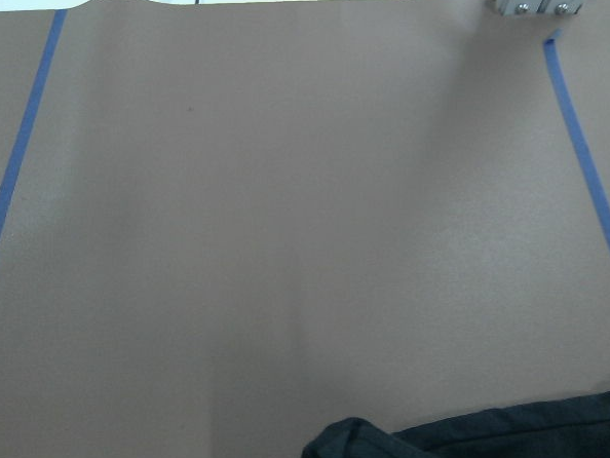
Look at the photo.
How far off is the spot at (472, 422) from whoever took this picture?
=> ~25.2 cm
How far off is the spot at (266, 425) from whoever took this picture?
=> ~25.7 cm
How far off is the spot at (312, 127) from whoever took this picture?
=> ~34.9 cm
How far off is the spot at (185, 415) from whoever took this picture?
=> ~26.0 cm
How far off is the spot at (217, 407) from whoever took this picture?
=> ~26.2 cm
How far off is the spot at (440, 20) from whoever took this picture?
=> ~39.7 cm
